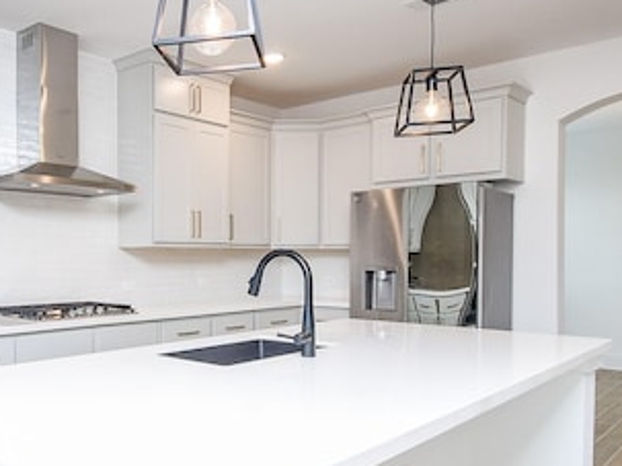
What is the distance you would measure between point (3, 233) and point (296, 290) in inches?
117

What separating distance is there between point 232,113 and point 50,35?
165 centimetres

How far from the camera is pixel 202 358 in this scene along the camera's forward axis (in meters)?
2.08

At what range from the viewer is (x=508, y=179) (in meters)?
4.64

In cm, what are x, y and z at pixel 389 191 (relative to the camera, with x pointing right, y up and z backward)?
(51, 27, -470)

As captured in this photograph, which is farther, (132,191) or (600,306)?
(600,306)

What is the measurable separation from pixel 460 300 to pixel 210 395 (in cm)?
306

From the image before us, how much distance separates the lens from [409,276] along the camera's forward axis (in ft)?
14.9

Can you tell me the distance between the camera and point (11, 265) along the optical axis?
3.54 m

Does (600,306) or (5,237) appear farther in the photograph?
(600,306)

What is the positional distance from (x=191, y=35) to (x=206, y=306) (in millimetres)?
3042

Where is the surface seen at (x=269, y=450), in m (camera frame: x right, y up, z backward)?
(-0.07, -0.37, -1.06)

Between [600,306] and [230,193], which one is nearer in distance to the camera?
[230,193]

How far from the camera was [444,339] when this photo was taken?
266 centimetres

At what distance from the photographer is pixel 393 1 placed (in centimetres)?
366

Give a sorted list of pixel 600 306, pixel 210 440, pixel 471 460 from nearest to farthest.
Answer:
pixel 210 440 → pixel 471 460 → pixel 600 306

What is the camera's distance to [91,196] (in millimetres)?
3985

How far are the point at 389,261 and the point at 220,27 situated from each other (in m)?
3.21

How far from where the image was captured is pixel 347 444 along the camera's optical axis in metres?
1.12

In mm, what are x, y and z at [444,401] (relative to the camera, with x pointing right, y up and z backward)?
(296, -389, -1505)

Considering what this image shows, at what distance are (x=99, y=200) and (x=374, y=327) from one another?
84.1 inches

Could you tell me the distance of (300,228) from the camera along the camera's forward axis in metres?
5.32

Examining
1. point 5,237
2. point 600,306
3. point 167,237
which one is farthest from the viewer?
point 600,306
